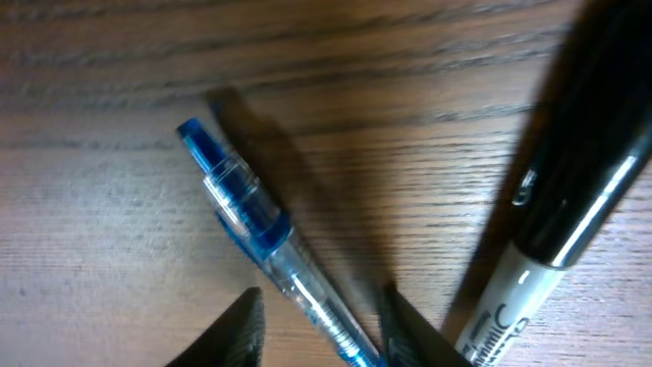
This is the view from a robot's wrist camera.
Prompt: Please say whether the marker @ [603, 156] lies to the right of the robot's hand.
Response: yes

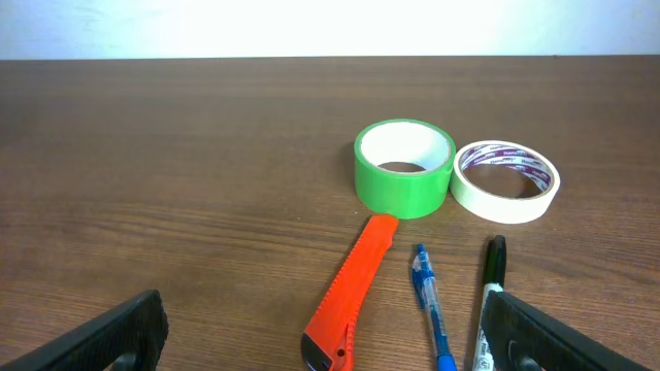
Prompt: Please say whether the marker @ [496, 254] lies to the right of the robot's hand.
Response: yes

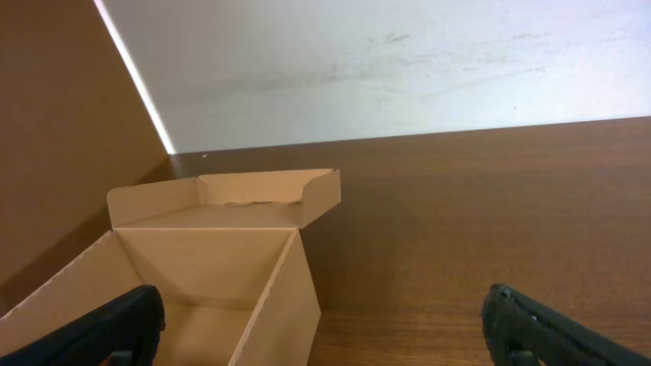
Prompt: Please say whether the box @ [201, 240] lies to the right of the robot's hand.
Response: no

